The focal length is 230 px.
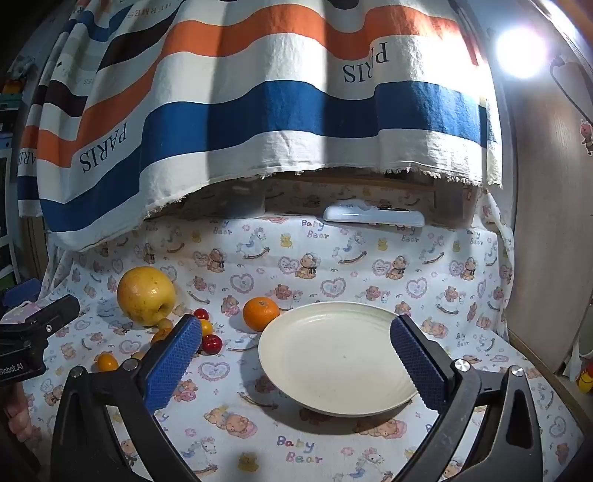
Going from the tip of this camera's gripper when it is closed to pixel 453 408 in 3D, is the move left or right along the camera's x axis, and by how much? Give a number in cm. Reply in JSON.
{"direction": "right", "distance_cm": 4.5}

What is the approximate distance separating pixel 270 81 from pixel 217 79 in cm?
8.6

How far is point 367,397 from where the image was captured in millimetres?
177

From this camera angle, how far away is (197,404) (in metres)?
0.165

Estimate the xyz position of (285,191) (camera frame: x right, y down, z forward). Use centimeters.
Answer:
(-1.9, -10.7, 40.8)

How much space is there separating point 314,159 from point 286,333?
0.216m

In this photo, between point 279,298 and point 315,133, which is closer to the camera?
point 315,133

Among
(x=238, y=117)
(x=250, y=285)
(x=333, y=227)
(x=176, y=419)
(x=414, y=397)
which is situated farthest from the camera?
(x=250, y=285)

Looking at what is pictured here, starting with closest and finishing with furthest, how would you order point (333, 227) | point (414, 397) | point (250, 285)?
1. point (414, 397)
2. point (333, 227)
3. point (250, 285)

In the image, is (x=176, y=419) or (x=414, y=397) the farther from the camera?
(x=414, y=397)

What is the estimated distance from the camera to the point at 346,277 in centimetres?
31.4

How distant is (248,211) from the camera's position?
12.62 inches

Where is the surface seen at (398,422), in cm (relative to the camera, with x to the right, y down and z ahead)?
(9.2, 15.4, 14.5)

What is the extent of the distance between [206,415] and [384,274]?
283 millimetres

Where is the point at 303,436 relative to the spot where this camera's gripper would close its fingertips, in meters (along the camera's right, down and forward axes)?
(0.005, 0.118, 0.014)

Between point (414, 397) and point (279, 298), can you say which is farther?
point (279, 298)

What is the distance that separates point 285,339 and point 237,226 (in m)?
0.162

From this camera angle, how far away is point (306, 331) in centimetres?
28.1

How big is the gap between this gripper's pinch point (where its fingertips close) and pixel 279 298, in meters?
0.200

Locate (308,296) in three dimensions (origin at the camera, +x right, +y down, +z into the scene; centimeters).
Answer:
(1.7, 6.7, 32.3)

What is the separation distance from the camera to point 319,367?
0.726 feet

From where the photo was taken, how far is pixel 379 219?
280 mm

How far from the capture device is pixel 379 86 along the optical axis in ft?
0.716

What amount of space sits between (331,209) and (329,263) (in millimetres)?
72

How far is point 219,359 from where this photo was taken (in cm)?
23.4

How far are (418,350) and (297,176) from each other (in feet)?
1.267

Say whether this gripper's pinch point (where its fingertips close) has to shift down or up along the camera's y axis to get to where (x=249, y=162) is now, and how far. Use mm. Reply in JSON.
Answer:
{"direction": "up", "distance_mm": 137}
